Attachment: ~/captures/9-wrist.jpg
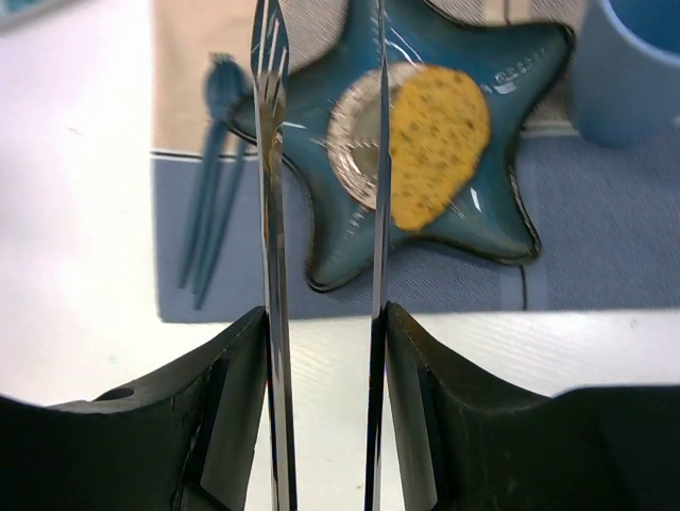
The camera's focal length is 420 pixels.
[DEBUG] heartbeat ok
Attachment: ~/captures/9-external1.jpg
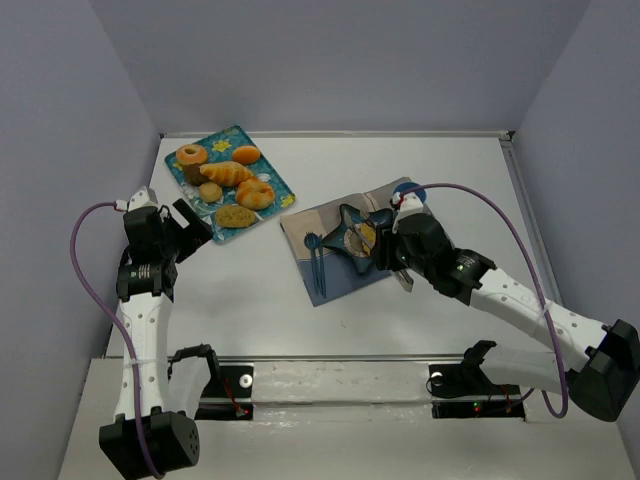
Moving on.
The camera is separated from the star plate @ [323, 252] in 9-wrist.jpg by 274 mm.
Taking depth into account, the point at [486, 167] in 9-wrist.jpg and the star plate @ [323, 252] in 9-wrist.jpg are 117 mm apart.
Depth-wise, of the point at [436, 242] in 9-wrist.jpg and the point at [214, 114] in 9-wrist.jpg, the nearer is the point at [436, 242] in 9-wrist.jpg.
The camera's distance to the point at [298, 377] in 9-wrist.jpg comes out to 305 mm.
